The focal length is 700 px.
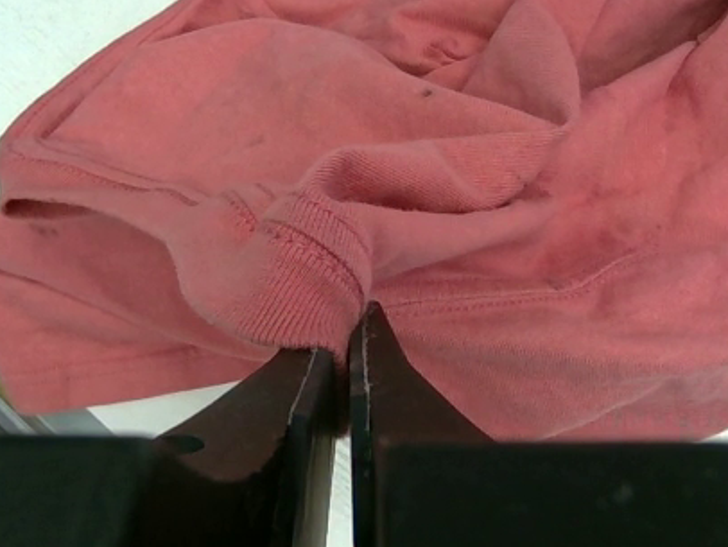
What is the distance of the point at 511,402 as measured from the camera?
0.227 metres

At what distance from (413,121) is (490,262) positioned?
0.178 ft

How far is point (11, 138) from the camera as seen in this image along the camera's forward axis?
0.880 feet

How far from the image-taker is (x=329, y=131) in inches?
9.45

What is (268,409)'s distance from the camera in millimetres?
88

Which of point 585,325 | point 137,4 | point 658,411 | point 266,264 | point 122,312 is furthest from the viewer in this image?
point 137,4

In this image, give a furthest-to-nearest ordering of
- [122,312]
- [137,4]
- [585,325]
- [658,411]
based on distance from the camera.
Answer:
1. [137,4]
2. [122,312]
3. [658,411]
4. [585,325]

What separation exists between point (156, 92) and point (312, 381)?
0.187 m

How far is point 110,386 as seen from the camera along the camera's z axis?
0.325 meters

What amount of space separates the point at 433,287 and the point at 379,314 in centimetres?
9.4

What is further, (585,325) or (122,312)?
(122,312)

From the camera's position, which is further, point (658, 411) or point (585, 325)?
point (658, 411)

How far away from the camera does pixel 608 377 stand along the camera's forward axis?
0.707ft

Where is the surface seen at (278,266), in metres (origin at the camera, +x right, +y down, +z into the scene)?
(-0.016, -0.002, 0.137)

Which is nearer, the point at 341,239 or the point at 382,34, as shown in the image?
the point at 341,239

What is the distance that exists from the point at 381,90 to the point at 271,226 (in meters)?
0.109

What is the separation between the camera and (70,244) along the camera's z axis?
0.298 m

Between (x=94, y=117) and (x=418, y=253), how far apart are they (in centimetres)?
14.4

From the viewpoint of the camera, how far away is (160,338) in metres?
0.311

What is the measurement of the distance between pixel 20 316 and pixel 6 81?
0.121 metres

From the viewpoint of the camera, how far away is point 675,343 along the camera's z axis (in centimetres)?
21.3

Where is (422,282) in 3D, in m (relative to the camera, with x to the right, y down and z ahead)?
(0.019, 0.003, 0.225)

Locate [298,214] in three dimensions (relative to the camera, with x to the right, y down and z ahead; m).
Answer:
(-0.013, -0.012, 0.143)
